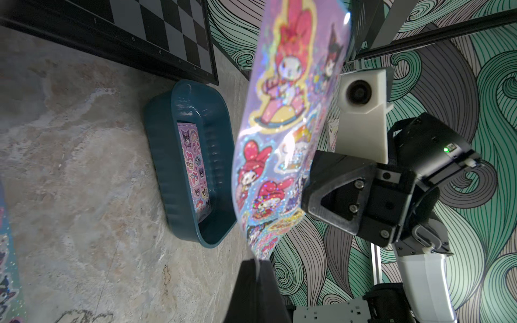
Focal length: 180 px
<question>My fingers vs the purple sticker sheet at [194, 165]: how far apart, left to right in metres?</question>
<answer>0.118 m left</answer>
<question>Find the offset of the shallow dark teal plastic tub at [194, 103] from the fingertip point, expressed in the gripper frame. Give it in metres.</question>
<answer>0.118 m left; 0.027 m up; 0.306 m forward</answer>
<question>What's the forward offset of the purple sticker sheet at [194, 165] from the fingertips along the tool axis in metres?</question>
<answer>About 0.254 m</answer>
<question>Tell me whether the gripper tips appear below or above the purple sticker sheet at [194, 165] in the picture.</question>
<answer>Below</answer>
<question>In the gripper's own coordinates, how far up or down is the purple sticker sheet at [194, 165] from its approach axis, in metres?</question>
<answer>0.073 m down</answer>
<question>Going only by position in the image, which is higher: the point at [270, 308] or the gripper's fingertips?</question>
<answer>The gripper's fingertips</answer>
